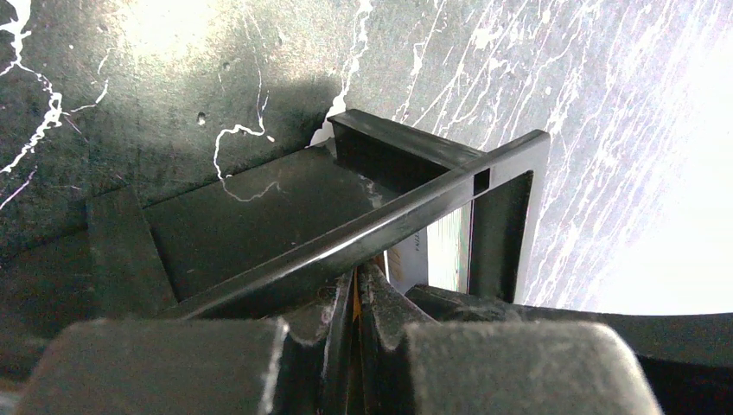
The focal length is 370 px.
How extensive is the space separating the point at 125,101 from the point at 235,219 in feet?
0.167

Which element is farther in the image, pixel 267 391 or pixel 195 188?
pixel 195 188

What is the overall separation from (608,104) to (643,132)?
0.113 meters

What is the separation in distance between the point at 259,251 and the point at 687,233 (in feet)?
2.613

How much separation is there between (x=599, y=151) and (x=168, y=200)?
13.90 inches

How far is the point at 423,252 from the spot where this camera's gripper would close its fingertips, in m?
0.028

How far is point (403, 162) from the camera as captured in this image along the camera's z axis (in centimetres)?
12.6

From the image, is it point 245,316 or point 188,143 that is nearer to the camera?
point 245,316

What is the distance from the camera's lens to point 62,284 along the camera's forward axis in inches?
4.01

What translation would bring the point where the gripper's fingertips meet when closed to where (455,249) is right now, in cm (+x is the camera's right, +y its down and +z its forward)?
(4.2, -0.2, 0.3)

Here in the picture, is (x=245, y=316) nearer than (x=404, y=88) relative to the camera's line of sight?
Yes

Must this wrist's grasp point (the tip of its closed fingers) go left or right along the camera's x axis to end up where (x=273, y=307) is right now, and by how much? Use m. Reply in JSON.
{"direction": "left", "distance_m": 0.017}

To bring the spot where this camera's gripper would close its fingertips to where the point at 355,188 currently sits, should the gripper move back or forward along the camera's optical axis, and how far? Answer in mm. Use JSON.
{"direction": "back", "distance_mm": 26}

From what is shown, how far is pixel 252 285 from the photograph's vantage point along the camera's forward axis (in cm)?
7.8

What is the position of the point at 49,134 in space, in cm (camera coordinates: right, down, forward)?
(-9.1, -2.3, 10.8)

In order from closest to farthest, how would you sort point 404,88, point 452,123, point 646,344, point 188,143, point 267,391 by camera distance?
point 267,391 < point 646,344 < point 188,143 < point 404,88 < point 452,123

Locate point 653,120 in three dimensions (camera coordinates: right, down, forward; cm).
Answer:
(30.4, -9.3, 38.1)

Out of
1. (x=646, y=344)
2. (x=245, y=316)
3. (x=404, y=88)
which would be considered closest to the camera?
(x=245, y=316)

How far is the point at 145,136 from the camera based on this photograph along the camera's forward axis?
123 millimetres

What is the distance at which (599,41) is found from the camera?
10.28 inches

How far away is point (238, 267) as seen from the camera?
0.095 metres

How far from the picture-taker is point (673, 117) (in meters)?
0.412

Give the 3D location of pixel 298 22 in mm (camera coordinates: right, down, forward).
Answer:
(-23, -69, 137)

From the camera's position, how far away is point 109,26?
0.106m

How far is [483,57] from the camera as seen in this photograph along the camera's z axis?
0.200m

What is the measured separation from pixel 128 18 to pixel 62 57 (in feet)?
0.069
